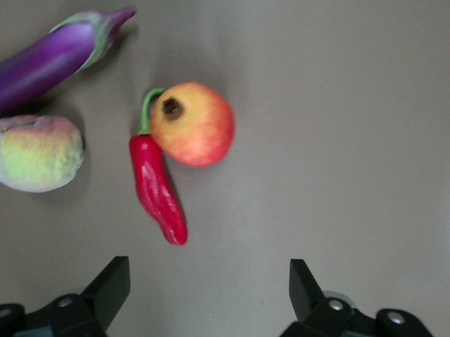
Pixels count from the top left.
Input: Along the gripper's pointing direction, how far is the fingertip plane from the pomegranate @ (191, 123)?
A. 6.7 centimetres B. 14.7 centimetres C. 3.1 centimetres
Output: A
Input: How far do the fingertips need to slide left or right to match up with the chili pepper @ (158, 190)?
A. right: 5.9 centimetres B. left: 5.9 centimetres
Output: B
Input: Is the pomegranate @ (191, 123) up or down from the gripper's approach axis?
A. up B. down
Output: A
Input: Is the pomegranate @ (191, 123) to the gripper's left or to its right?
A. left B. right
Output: A
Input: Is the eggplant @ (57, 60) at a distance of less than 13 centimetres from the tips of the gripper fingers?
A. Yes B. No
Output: B
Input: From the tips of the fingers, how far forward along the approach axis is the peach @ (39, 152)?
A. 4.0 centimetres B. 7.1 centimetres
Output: B
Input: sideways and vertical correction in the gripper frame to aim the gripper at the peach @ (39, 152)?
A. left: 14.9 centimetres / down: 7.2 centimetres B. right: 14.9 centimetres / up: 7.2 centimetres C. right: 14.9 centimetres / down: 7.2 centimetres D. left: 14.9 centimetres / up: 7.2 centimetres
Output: D
